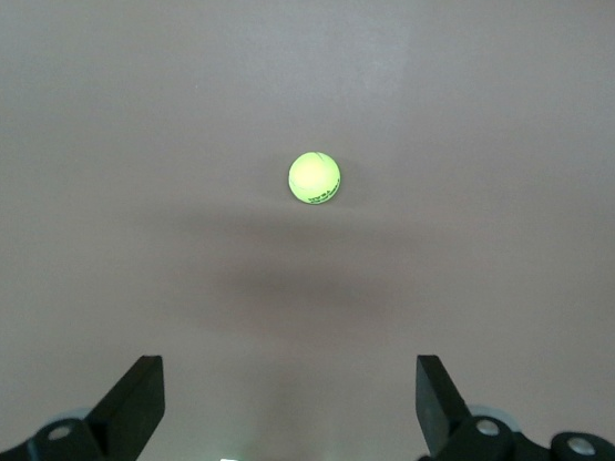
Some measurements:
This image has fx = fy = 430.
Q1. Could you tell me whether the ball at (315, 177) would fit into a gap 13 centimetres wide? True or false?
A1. true

